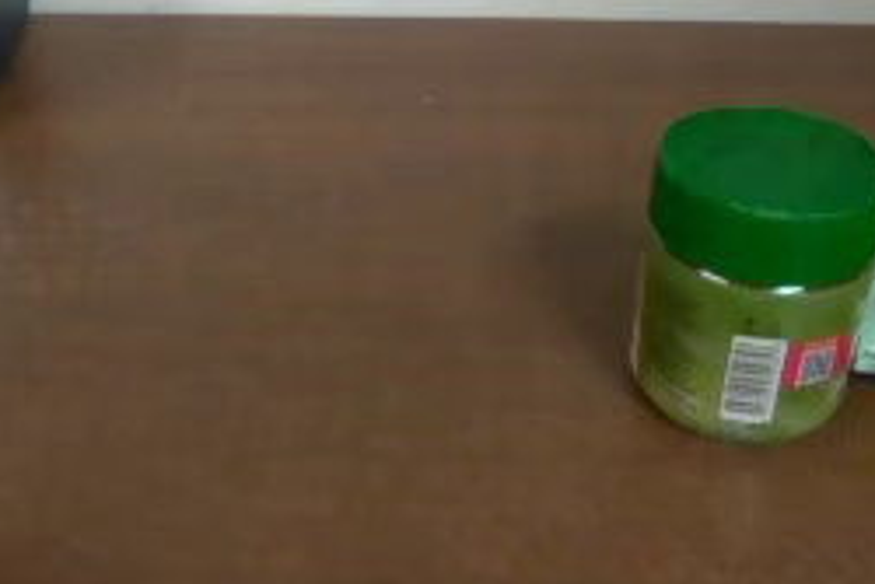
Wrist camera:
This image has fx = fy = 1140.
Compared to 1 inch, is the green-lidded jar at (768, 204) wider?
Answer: yes
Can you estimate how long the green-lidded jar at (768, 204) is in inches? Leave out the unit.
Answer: 4.0
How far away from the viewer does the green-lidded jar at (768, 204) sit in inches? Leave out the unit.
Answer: 12.1
